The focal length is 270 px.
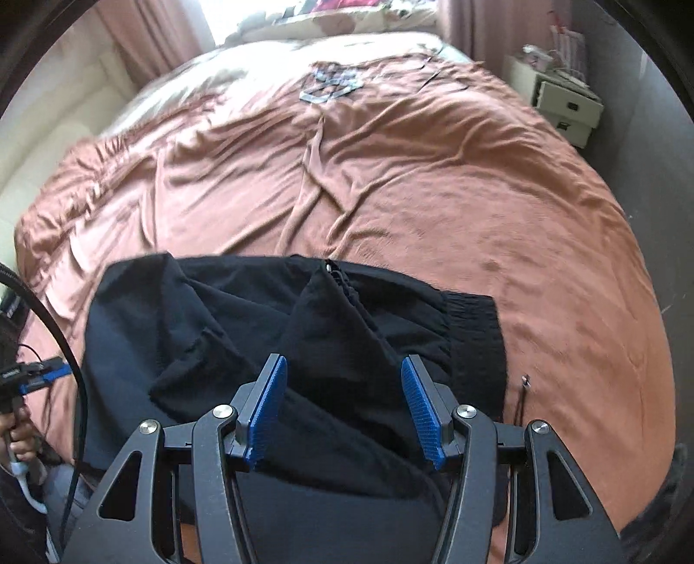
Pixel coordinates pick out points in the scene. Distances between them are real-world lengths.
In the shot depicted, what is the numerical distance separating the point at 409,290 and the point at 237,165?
1.208ft

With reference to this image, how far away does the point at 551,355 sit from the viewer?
0.628 feet

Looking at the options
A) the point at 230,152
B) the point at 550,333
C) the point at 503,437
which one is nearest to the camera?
the point at 503,437

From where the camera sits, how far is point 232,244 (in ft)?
1.024

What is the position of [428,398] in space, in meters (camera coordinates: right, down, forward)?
(0.027, 0.035, 0.083)

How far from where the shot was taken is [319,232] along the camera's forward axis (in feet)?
0.982

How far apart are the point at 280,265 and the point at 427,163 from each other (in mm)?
242

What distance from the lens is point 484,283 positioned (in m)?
0.238

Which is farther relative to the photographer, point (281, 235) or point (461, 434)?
point (281, 235)

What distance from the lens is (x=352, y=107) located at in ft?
1.253

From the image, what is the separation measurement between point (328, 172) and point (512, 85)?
1316 mm

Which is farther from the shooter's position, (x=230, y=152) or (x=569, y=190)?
(x=230, y=152)

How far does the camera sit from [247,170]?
1.283 ft

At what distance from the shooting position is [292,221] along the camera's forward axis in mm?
312

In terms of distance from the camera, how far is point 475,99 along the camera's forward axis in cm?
34.1

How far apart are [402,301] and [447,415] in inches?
5.55

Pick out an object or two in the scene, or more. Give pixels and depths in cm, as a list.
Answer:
- drawstring [523,392]: 18.8 cm

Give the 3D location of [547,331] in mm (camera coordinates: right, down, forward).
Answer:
(187, 35, 202)
